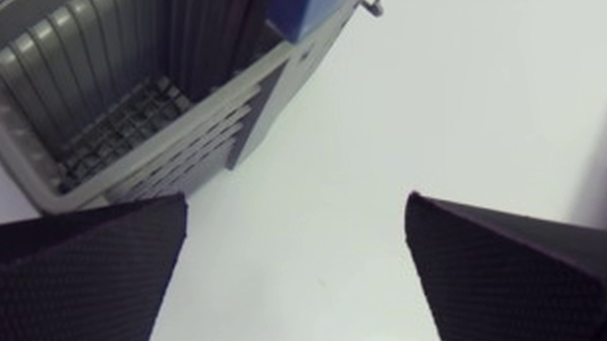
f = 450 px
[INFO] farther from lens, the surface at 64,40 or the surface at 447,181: surface at 447,181
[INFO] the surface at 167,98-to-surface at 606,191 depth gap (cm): 8.9
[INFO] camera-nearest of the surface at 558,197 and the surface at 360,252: surface at 360,252
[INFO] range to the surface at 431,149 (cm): 24.7
